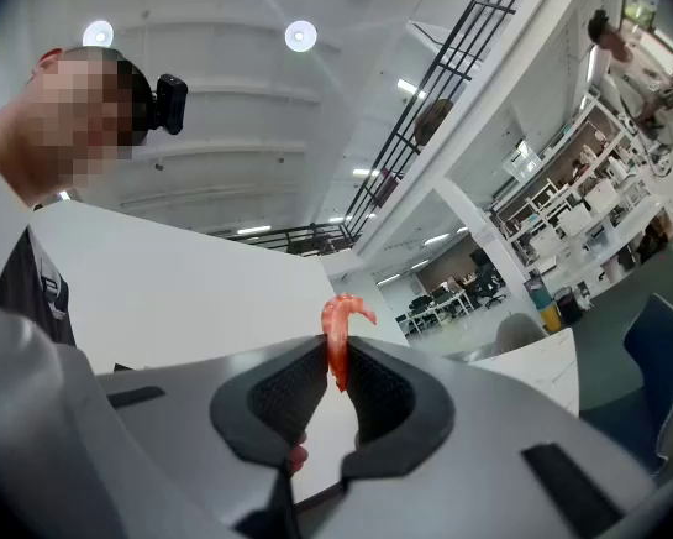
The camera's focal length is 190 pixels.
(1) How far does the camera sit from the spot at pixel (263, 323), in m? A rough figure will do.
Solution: 1.37 meters
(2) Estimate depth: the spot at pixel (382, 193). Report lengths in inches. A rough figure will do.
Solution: 139 inches
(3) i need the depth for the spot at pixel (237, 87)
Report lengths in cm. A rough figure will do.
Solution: 256 centimeters
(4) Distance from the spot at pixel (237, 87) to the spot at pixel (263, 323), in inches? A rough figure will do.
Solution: 182 inches
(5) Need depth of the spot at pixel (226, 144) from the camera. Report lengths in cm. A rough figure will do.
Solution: 360 centimeters
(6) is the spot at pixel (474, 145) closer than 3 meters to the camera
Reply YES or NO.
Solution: YES
